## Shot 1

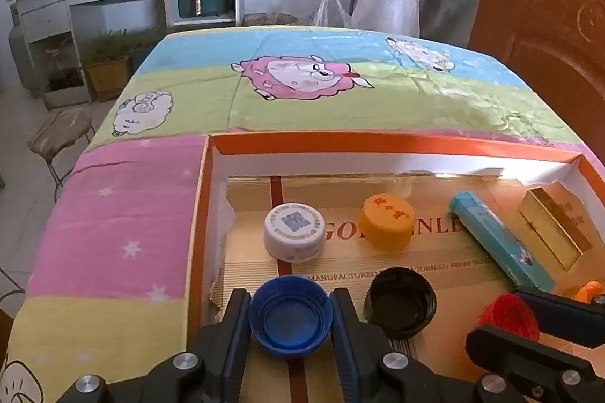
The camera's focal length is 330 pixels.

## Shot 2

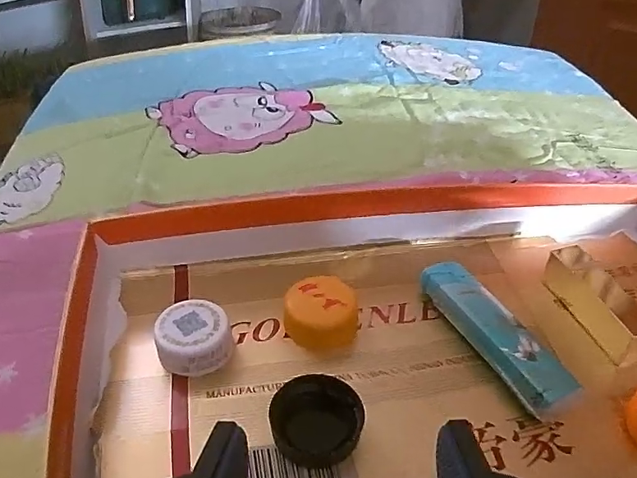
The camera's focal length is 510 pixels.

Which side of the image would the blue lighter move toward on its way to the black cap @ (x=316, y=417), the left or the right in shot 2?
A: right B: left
B
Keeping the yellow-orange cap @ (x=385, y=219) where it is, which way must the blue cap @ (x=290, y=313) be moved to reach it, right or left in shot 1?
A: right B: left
A
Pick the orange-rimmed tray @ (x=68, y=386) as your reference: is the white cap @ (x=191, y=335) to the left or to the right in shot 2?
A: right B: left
A
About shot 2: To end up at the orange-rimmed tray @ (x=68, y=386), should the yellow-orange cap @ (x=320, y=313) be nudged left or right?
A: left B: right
A
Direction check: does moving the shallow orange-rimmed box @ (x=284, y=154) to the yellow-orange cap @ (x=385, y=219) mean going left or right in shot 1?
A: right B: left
A
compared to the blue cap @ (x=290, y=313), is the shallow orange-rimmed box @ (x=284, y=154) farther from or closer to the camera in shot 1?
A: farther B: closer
A
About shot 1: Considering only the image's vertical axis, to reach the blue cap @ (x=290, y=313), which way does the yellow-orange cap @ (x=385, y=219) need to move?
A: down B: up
A
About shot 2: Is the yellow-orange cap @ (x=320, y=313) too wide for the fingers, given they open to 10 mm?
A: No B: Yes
B
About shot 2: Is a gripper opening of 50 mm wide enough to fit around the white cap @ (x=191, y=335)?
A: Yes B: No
A
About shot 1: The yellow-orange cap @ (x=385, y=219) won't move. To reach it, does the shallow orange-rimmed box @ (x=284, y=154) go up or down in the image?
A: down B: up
A
